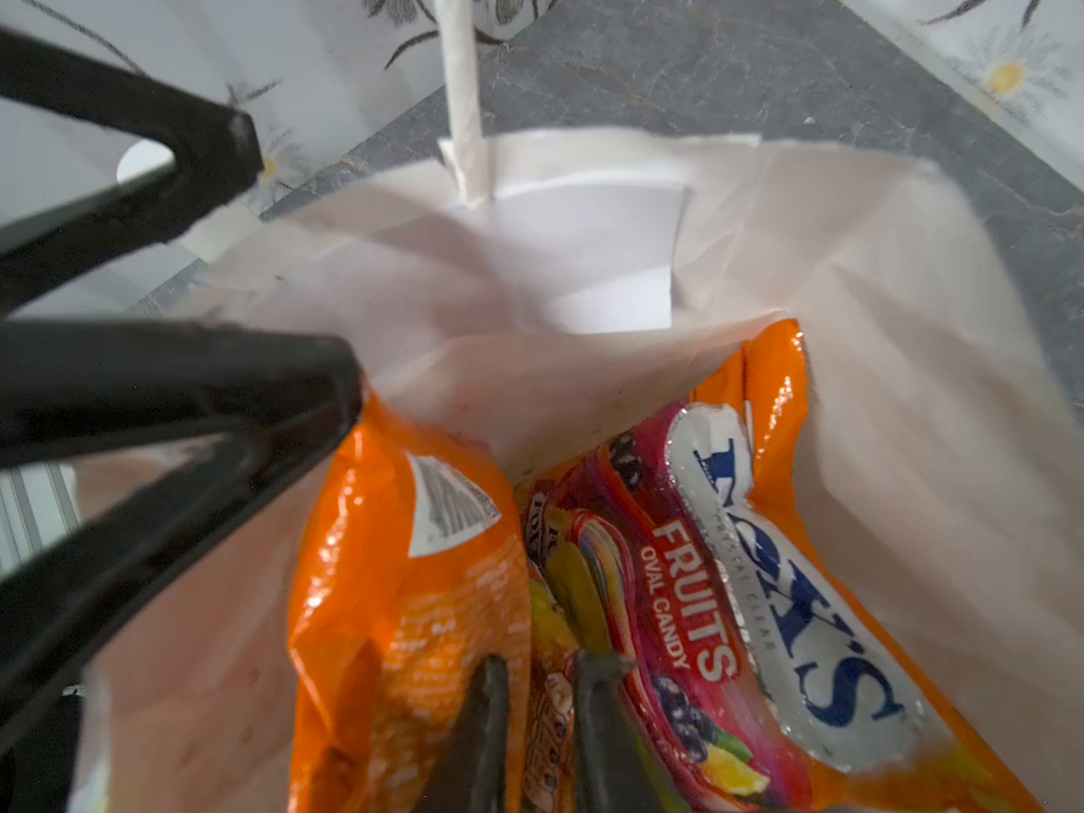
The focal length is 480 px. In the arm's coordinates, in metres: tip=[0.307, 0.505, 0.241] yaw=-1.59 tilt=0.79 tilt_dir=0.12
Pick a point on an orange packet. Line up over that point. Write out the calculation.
Orange packet: at (413, 590)
Where the gripper would land: (535, 675)
Gap right in the picture: about -0.018 m
Gap up in the picture: about 0.017 m
Picture right, in the arm's axes = (cos(yaw), sin(yaw)) = (cos(-1.59), sin(-1.59)) = (-0.019, -1.000)
Picture up, in the arm's axes = (-sin(yaw), cos(yaw)) = (1.000, -0.019)
Move = gap right * picture right + gap up * picture up = -0.018 * (-0.019, -1.000) + 0.017 * (1.000, -0.019) = (0.017, 0.018) m
Target = tip + move = (0.307, 0.505) + (0.017, 0.018) = (0.324, 0.523) m
Distance to move = sqrt(0.017^2 + 0.018^2) = 0.025 m
Lined up to begin with (within 0.02 m)? 0.025 >= 0.02, so no
